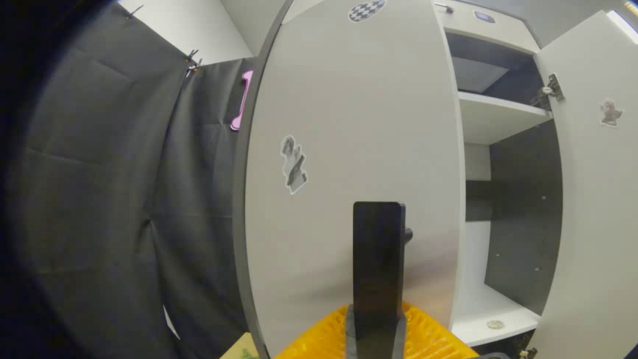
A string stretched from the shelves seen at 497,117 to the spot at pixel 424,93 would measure 27.8 cm.
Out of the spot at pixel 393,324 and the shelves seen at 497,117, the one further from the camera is the shelves seen at 497,117.
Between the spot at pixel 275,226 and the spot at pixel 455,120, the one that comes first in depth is the spot at pixel 455,120.
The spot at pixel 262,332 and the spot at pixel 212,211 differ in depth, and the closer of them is the spot at pixel 262,332.
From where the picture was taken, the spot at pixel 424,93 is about 17.2 cm away.
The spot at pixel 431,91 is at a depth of 16.9 cm.
